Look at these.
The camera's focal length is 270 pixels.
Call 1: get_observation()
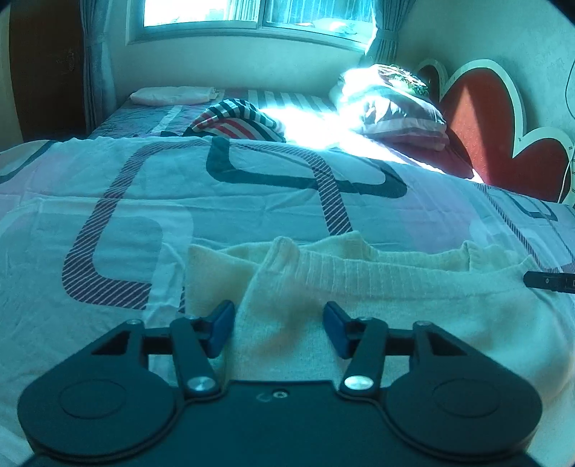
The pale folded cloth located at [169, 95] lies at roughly 125 cm from the camera.
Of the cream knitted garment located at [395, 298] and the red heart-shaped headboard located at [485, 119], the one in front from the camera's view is the cream knitted garment.
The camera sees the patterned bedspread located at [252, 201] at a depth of 26 cm.
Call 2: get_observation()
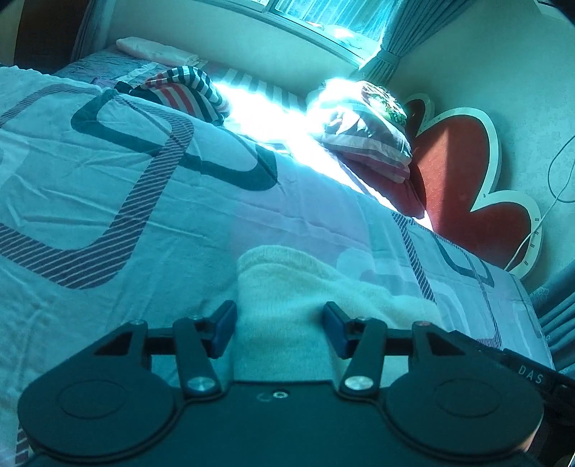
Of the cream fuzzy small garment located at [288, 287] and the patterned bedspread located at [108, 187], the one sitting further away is the patterned bedspread.
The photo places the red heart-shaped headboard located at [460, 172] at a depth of 106 cm.
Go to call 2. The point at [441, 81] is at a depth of 133 cm.
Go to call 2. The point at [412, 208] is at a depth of 119 cm.
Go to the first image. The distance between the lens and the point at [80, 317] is 14 cm.
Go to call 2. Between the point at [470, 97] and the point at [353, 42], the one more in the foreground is the point at [470, 97].
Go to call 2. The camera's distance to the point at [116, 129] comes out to 22 cm.
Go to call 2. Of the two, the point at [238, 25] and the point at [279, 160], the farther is the point at [238, 25].
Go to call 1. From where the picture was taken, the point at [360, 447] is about 4 cm away.
